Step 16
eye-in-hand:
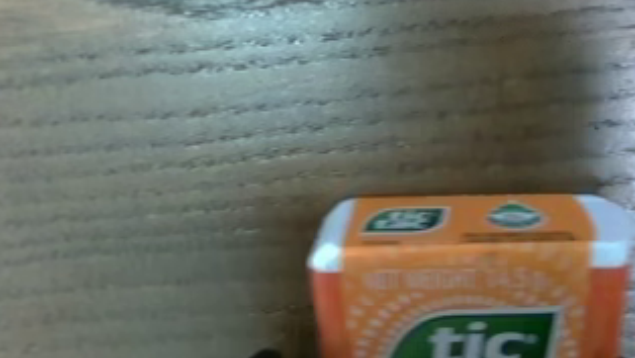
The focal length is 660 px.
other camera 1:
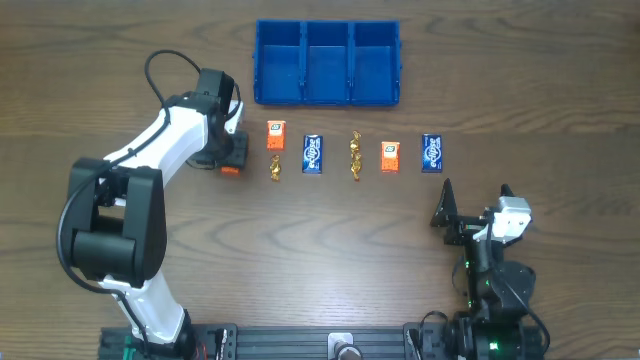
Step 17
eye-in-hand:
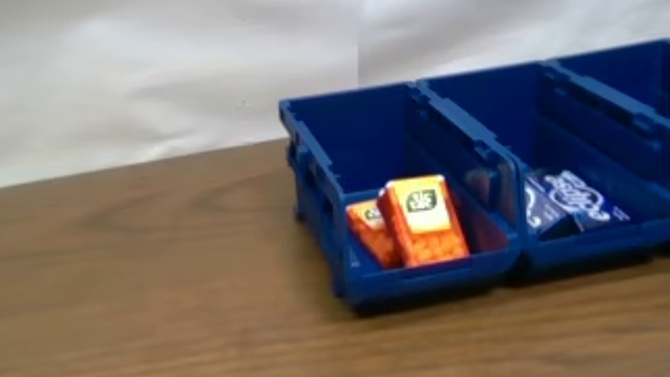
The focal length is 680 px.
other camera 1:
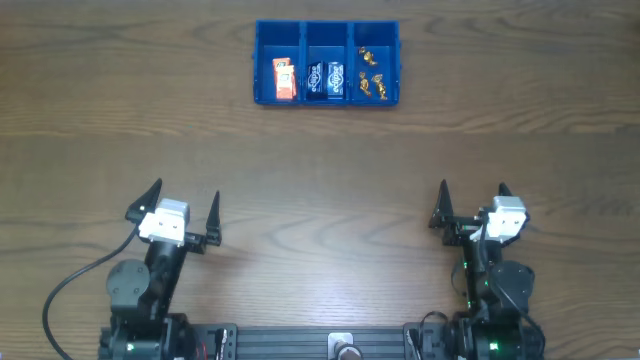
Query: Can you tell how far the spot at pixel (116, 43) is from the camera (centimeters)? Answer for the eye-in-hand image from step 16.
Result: 8.8
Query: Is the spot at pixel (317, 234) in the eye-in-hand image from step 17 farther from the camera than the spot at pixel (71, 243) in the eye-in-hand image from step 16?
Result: yes
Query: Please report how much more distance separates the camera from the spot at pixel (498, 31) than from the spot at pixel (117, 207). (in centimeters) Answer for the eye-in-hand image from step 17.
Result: 12.2
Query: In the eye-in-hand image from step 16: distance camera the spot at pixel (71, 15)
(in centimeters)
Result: 8.8
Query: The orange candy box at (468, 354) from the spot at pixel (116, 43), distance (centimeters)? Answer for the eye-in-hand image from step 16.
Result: 5.9
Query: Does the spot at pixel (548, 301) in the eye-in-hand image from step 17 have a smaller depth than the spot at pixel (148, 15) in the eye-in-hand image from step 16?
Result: no
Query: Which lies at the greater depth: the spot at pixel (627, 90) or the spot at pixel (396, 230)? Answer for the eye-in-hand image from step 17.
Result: spot at pixel (627, 90)
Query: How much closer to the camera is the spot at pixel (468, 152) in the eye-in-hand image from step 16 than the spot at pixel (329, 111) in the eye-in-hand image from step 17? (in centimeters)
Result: 40.6
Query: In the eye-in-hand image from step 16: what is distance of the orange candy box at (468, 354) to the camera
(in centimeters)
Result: 7.7
